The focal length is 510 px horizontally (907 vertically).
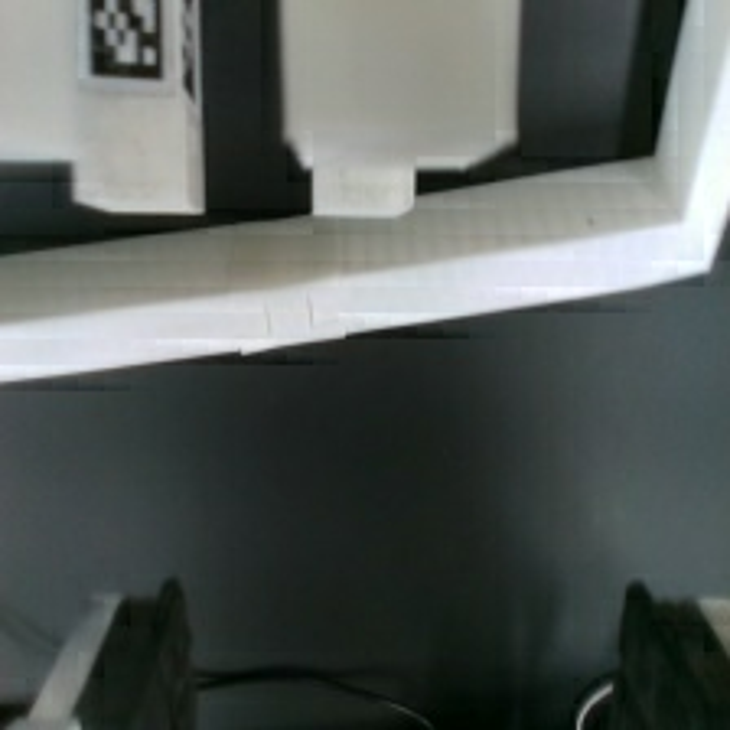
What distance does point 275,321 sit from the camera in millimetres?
239

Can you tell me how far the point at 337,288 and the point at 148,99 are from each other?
0.331ft

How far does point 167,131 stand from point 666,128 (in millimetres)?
213

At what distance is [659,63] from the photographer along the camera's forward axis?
22.7 cm

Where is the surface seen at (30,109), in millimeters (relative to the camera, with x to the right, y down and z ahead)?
(-75, -31, 114)

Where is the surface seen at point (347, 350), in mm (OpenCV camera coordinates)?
(-13, -3, 287)

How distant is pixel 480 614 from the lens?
415 mm

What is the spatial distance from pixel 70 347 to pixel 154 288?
4.2cm

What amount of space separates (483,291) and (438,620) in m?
0.22

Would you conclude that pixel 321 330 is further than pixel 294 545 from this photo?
No

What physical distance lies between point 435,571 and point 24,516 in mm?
278

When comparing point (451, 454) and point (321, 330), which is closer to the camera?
point (321, 330)

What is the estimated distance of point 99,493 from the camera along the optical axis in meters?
0.33

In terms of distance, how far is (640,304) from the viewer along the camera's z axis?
28.5cm

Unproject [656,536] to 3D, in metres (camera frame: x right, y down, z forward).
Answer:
(0.211, 0.073, 0.381)

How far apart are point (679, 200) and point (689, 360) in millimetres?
101

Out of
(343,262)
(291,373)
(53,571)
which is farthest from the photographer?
(53,571)

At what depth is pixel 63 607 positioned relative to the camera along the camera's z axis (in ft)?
1.24

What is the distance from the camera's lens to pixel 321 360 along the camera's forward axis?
0.29 m

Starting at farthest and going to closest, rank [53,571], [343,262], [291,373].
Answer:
[53,571]
[291,373]
[343,262]

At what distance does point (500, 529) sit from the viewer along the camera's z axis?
1.205 ft

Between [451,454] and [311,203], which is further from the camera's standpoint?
[451,454]

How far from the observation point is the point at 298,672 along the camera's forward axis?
0.44 m
